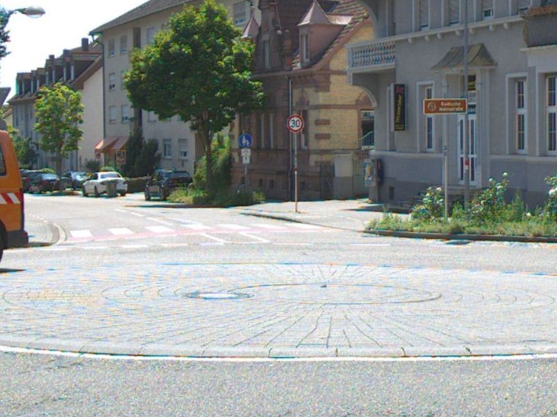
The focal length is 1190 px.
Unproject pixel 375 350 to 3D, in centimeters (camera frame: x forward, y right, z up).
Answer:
(861, 70, -98)

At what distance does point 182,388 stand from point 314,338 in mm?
1818

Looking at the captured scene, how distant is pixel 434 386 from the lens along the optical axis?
7.43 metres

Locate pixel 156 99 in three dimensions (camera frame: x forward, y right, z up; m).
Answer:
(54.22, -5.48, 4.68)

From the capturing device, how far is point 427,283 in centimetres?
1486

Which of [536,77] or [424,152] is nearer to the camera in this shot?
[536,77]

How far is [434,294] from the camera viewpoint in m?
13.4

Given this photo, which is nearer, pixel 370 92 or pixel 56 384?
pixel 56 384

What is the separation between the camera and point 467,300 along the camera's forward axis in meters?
12.9

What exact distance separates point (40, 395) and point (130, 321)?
3.11 metres

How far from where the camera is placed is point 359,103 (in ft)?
173

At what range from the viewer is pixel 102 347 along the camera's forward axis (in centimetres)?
898

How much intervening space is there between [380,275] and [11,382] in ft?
28.8

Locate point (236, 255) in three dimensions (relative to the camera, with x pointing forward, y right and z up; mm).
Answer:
(20434, -709, -754)

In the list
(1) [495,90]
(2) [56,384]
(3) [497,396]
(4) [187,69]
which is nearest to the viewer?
(3) [497,396]

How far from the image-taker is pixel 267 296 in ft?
42.7

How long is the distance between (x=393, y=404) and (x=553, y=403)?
3.14 feet

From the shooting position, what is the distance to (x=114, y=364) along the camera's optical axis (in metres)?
8.48

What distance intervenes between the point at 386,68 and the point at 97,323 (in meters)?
33.3

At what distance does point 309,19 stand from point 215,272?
126 ft

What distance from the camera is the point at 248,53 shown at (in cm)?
5598

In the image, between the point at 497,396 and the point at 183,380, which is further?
the point at 183,380

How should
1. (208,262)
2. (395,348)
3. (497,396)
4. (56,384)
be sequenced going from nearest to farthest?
(497,396)
(56,384)
(395,348)
(208,262)
